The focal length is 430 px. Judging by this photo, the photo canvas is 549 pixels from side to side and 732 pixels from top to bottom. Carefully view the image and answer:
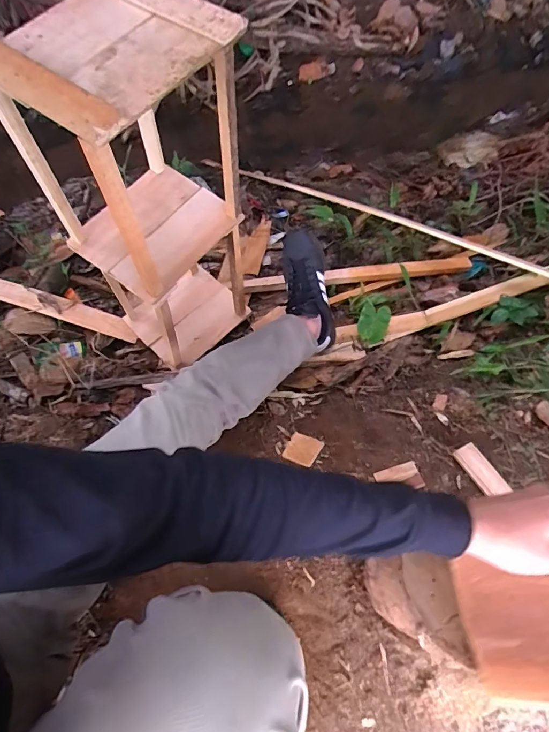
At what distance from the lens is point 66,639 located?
0.485 meters

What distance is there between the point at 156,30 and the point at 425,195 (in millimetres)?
1061

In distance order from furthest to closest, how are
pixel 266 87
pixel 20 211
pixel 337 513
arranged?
pixel 266 87 → pixel 20 211 → pixel 337 513

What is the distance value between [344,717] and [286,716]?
1.437 feet

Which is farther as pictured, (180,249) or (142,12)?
(180,249)

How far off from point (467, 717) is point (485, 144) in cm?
173.7

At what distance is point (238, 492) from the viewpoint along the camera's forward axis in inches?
13.76

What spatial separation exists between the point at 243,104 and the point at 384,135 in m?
0.546

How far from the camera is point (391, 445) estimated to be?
760 mm

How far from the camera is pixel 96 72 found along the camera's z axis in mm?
457

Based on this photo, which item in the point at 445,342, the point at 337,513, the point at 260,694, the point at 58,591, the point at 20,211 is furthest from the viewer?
the point at 20,211

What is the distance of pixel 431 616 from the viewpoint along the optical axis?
1.615ft

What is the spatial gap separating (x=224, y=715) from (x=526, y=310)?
3.128 feet

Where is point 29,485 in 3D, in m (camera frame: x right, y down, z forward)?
(-0.153, 0.074, 0.262)

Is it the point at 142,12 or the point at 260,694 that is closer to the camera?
the point at 260,694

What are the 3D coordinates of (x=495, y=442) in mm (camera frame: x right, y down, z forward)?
(383, 132, 759)

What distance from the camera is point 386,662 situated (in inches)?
23.62

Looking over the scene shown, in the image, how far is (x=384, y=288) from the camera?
3.724 feet

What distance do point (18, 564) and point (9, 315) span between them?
91.2cm

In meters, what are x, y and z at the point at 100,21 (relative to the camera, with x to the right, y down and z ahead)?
(-0.203, -0.402, 0.483)

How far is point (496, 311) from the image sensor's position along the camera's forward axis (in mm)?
950

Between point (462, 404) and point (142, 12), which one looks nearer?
point (142, 12)

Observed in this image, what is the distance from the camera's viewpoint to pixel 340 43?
5.483 ft
